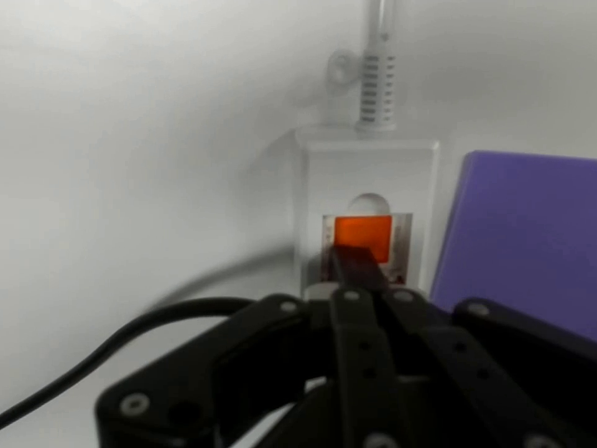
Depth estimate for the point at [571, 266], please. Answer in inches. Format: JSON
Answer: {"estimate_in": 9.1}
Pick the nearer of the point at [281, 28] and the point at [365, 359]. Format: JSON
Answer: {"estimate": "point at [365, 359]"}
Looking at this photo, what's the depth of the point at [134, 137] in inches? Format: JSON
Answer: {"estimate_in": 7.5}
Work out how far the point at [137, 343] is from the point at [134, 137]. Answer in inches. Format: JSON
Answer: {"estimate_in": 4.1}
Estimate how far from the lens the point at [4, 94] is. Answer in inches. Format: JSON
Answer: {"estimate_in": 7.0}
